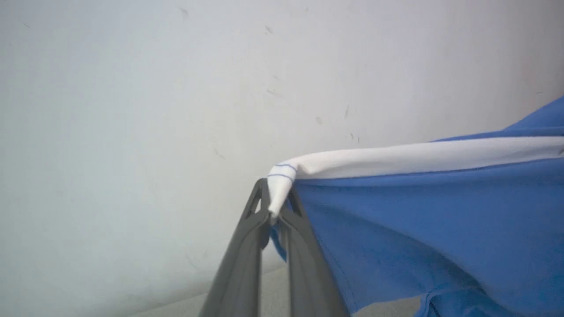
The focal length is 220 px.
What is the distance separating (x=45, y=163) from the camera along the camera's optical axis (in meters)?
0.34

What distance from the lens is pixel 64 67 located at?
29.9 centimetres

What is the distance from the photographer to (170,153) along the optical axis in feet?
1.24

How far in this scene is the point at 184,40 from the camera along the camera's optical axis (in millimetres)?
317

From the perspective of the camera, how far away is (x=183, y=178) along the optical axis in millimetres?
402

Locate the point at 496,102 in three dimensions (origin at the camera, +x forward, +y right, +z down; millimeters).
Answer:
(472, 488, -112)

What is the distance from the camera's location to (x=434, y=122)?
45.9cm

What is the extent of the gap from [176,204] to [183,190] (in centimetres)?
3.5

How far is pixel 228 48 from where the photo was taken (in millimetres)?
333

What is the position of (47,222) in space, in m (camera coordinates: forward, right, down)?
(0.382, -0.431, 0.131)

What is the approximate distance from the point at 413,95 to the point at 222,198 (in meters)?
0.43

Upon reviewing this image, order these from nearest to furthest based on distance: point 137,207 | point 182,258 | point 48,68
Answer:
point 48,68, point 137,207, point 182,258

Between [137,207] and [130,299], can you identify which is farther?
[130,299]

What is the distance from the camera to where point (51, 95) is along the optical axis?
0.31 metres

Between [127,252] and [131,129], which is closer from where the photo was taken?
[131,129]

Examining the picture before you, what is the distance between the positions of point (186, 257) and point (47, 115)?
1.183 ft
